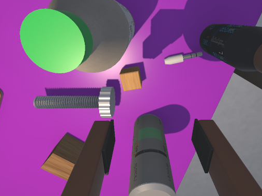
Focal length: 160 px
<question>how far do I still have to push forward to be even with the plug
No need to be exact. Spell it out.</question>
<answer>five inches</answer>
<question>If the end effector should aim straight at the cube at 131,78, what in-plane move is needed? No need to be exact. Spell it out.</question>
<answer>left one inch and up zero inches</answer>
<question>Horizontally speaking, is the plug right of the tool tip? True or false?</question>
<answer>true</answer>
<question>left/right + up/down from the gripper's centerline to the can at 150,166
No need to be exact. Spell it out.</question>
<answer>left zero inches and down three inches</answer>
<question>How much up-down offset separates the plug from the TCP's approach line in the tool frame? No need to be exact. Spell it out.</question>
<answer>up one inch</answer>
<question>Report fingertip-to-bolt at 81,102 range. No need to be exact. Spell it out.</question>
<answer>six inches</answer>
